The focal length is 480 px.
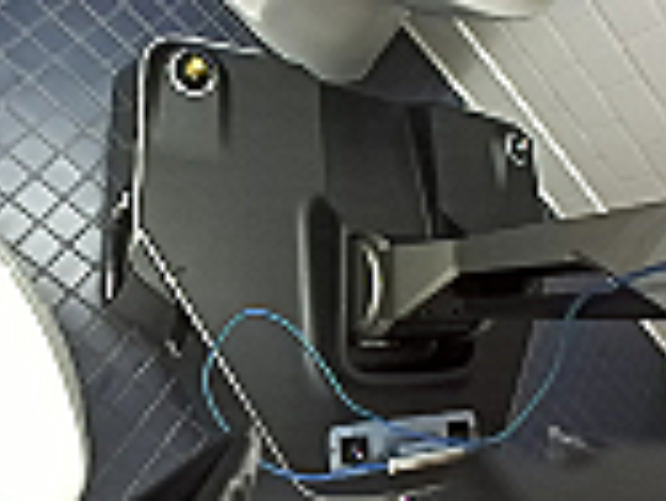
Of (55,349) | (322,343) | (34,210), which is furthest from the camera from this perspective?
(34,210)

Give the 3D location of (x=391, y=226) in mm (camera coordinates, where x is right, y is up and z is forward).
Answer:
(83, 34, 684)

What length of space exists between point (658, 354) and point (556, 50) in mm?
980

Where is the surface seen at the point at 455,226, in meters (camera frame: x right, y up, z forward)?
(0.177, 0.034, 0.698)

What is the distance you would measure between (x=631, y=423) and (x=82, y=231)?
146.9cm

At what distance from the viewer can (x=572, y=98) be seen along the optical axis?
1103mm

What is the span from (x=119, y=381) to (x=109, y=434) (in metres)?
0.08

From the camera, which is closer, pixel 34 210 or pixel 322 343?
pixel 322 343

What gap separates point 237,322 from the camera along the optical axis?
0.51 metres

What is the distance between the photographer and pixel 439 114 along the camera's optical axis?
0.74 m

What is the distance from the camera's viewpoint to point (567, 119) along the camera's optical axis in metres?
1.16

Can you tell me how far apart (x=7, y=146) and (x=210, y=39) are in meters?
0.39

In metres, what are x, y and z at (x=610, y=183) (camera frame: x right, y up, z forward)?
(0.690, 0.165, 1.212)

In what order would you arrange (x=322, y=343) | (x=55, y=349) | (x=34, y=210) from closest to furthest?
1. (x=55, y=349)
2. (x=322, y=343)
3. (x=34, y=210)

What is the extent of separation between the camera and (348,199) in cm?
66.4

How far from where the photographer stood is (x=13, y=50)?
723 mm

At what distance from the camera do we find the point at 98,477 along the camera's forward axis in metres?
0.69

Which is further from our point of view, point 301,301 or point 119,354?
point 119,354

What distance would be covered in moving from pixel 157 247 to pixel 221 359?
0.13 metres

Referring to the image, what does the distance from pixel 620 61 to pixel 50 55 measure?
1046mm

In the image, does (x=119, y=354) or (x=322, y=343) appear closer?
(x=322, y=343)

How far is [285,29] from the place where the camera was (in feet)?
3.00

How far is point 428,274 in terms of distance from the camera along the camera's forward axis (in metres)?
0.46
